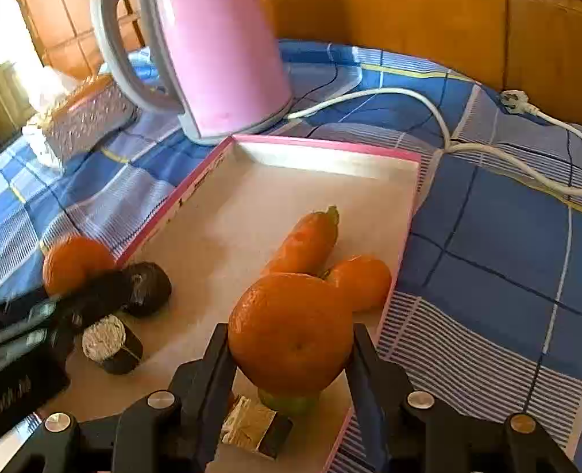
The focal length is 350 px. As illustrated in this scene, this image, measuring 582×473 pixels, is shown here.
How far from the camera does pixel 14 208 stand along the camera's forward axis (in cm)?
43.3

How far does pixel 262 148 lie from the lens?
0.33 meters

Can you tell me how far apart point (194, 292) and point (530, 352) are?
0.23m

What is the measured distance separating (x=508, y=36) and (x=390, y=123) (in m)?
0.20

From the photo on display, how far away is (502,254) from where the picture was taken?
8.86 inches

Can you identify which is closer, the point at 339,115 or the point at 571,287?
the point at 571,287

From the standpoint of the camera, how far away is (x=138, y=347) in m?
0.21

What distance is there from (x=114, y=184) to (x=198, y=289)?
9.15 inches

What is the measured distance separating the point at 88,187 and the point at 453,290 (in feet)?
1.42

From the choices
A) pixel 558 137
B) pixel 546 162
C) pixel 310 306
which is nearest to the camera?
pixel 310 306

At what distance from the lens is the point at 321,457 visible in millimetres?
156

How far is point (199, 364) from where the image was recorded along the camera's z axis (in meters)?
0.09

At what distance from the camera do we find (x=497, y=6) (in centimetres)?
29.3

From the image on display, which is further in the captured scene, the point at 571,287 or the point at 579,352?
the point at 571,287

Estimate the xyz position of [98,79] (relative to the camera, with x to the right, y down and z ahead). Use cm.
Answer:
(-31.1, -25.5, 47.0)

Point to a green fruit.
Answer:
(289, 403)

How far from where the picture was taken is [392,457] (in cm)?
6.3

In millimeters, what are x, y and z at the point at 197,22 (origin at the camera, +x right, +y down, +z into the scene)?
(-92, -211, 295)
